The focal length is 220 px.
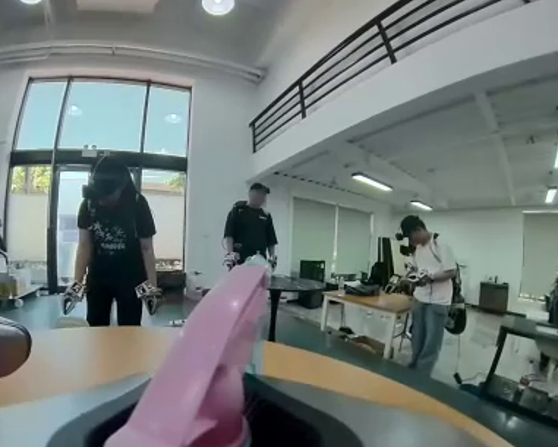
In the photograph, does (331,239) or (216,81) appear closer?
(216,81)

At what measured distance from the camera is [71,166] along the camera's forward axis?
2.544 meters

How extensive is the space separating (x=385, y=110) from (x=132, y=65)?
156.60 inches

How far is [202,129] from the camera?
368.4cm

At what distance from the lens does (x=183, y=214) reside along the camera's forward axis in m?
3.570

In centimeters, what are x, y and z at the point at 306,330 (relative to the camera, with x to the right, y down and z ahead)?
(38.6, 127.1, 255.5)

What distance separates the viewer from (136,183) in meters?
3.159

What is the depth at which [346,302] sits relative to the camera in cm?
219.1

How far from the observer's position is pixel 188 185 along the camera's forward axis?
137.48 inches

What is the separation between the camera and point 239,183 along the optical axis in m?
3.953

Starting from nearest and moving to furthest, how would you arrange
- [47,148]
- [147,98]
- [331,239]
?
[47,148] → [147,98] → [331,239]

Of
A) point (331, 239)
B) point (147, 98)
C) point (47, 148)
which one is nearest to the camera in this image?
point (47, 148)

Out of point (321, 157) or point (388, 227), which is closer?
point (321, 157)

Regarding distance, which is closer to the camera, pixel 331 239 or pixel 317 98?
pixel 317 98

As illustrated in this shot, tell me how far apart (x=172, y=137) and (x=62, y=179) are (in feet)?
6.550

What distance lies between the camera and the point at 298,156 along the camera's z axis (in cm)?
298.9

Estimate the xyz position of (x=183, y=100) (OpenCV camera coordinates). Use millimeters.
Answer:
(-1626, -2373, 3738)

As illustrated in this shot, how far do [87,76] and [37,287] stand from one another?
12.310 ft

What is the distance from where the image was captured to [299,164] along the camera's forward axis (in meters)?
3.841

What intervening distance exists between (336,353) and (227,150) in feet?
11.498

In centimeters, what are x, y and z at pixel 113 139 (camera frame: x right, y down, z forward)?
(-260.4, -152.1, 297.9)

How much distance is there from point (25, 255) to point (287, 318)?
13.870ft

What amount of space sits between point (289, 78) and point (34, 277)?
5.128 meters
